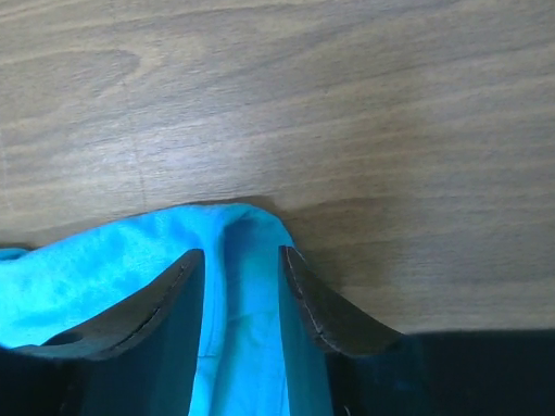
Of the two, point (194, 281) and point (431, 80), which is closest to the camera? Answer: Point (194, 281).
What's the range from the camera to point (298, 59)? Answer: ~15.6 centimetres.
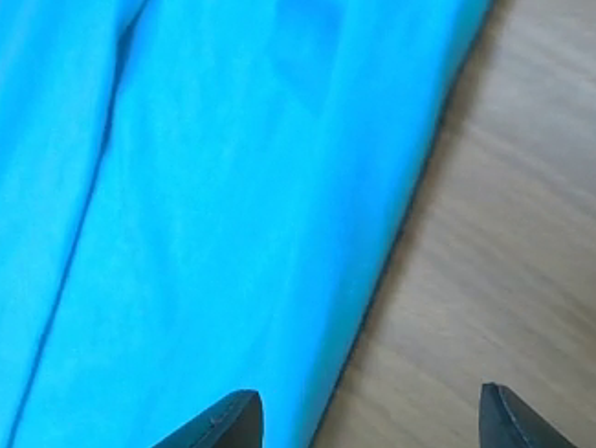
Of the two, point (76, 327) and point (209, 267), which is closest to the camera? Answer: Point (209, 267).
What's the range from the camera to point (453, 202)? Answer: ~22.2 centimetres.
